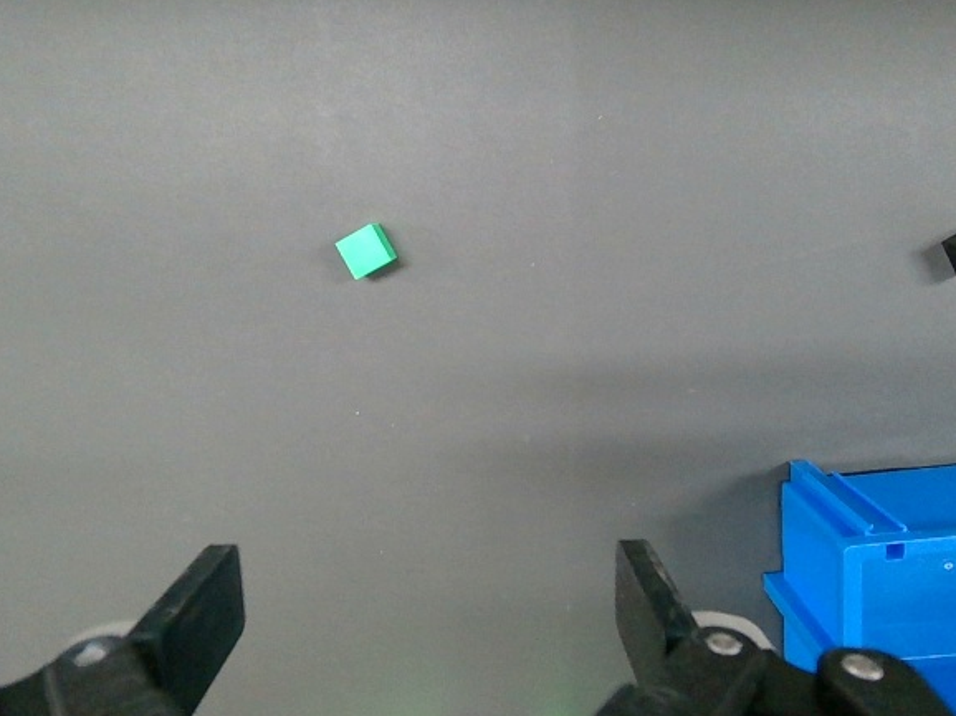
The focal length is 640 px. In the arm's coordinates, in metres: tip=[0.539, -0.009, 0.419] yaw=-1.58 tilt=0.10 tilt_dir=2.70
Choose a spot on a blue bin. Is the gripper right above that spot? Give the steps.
Blue bin: pixel (887, 549)
Where the gripper would land: (479, 328)
Gap right in the picture ≈ 0.301 m
Gap up in the picture ≈ -0.146 m
Picture right, in the arm's axes = (cos(yaw), sin(yaw)) = (cos(-1.58), sin(-1.58)) = (-0.009, -1.000)
Picture up, in the arm's axes = (-sin(yaw), cos(yaw)) = (1.000, -0.009)
Move = gap right × picture right + gap up × picture up = 0.301 × (-0.009, -1.000) + (-0.146) × (1.000, -0.009) = (-0.149, -0.300) m
Target = tip + move = (0.539, -0.009) + (-0.149, -0.300) = (0.390, -0.309) m
Length of the move = √((-0.149)² + (-0.300)²) = 0.335 m
Lined up (within 0.02 m)? 0.335 ≥ 0.02, so no
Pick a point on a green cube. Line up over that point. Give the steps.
Green cube: pixel (364, 252)
Where the gripper would land: (479, 328)
Gap right in the picture ≈ -0.096 m
Gap up in the picture ≈ 0.071 m
Picture right, in the arm's axes = (cos(yaw), sin(yaw)) = (cos(-1.58), sin(-1.58)) = (-0.009, -1.000)
Picture up, in the arm's axes = (-sin(yaw), cos(yaw)) = (1.000, -0.009)
Move = gap right × picture right + gap up × picture up = -0.096 × (-0.009, -1.000) + 0.071 × (1.000, -0.009) = (0.072, 0.095) m
Target = tip + move = (0.539, -0.009) + (0.072, 0.095) = (0.611, 0.086) m
Length of the move = √(0.072² + 0.095²) = 0.119 m
Already lined up (within 0.02 m)? 0.119 ≥ 0.02, so no
